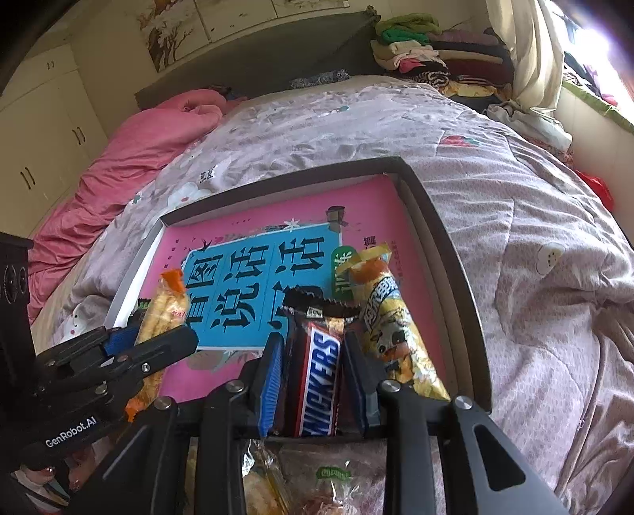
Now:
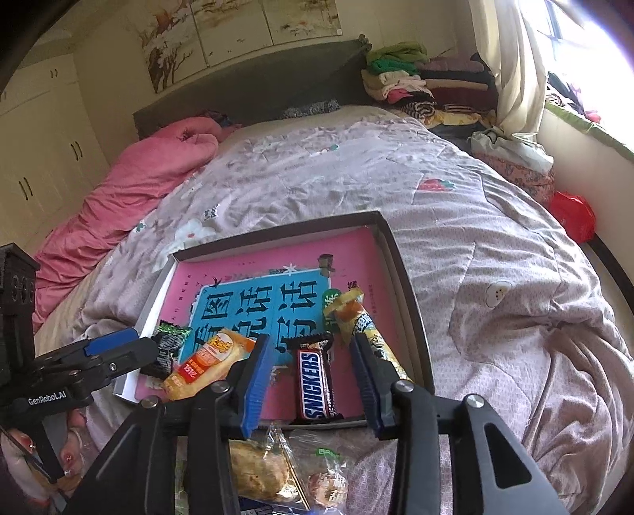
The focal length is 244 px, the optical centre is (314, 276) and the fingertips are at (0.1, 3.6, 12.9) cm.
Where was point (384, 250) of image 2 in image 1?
[407, 202]
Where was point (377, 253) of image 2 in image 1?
[400, 204]
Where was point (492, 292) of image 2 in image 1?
[544, 256]
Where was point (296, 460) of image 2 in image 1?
[287, 485]
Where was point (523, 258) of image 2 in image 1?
[568, 221]
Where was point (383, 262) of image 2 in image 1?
[407, 215]
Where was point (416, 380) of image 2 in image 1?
[453, 369]
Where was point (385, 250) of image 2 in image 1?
[409, 202]
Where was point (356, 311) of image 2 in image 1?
[378, 272]
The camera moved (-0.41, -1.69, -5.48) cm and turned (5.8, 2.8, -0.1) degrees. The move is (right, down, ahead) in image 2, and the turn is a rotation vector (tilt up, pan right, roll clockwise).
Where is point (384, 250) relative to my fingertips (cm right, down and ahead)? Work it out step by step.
In image 1: (407, 202)
Lens distortion: too large to triangulate
Depth ≈ 25.6 cm
Right of the camera ≈ 7.6 cm
Down from the camera ≈ -2.9 cm
From the fingertips = (right, down, depth) - fingertips = (7.6, -2.9, 25.6) - (0.1, 3.6, 12.9) = (7.5, -6.5, 12.7) cm
If I closed now, would that point be between the fingertips? no
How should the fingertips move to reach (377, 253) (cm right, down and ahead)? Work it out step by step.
In image 1: (400, 204)
Lens distortion: too large to triangulate
Depth ≈ 25.9 cm
Right of the camera ≈ 6.9 cm
Down from the camera ≈ -2.6 cm
From the fingertips = (right, down, depth) - fingertips = (6.9, -2.6, 25.9) - (0.1, 3.6, 12.9) = (6.8, -6.2, 13.0) cm
If I closed now, would that point be between the fingertips? no
